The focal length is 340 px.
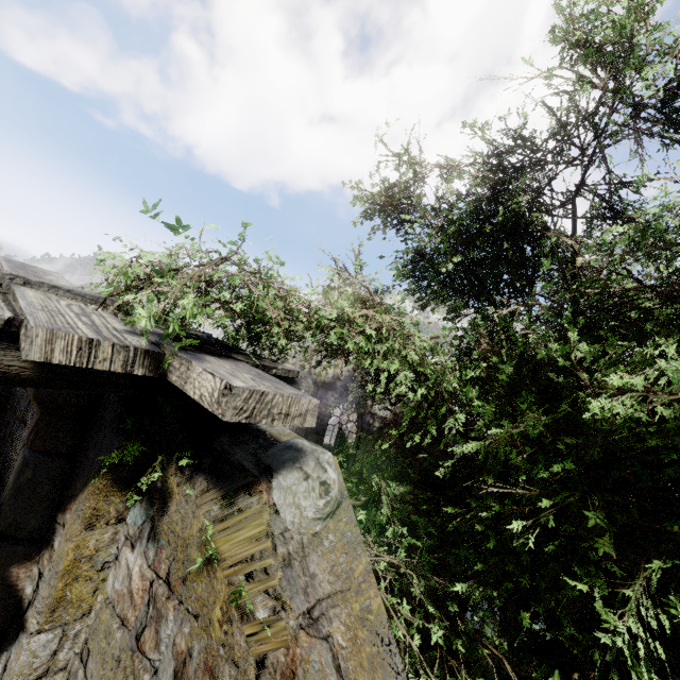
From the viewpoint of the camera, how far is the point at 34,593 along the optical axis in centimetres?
255

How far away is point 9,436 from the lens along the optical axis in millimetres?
5230

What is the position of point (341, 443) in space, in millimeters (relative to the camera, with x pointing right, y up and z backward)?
(79, -5113, -16781)

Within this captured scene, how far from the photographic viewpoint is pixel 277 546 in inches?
74.9

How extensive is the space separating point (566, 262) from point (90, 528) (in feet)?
19.9

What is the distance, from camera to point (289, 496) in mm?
2107

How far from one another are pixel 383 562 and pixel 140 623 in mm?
1904

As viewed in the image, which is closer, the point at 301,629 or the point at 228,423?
the point at 301,629

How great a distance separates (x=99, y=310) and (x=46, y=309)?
0.69 metres

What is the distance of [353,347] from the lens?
4039 millimetres

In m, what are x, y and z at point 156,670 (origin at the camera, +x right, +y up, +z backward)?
(-1.17, -2.11, -2.16)

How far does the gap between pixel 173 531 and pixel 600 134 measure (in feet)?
18.1

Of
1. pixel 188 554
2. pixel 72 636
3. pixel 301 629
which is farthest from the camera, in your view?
pixel 72 636

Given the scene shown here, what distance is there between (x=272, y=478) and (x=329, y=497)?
1.25ft

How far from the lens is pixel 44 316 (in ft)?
5.45

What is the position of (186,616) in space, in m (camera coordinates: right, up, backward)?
(-0.98, -1.76, -2.16)

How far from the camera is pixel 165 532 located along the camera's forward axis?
250cm

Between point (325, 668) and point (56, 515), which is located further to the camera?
point (56, 515)

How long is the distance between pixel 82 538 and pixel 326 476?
191 cm

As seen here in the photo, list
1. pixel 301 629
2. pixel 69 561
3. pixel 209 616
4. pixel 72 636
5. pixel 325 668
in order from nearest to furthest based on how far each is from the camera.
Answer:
pixel 325 668
pixel 301 629
pixel 209 616
pixel 69 561
pixel 72 636

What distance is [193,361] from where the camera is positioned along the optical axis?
1.71 m

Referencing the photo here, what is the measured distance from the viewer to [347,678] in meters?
1.78

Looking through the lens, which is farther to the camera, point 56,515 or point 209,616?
point 56,515
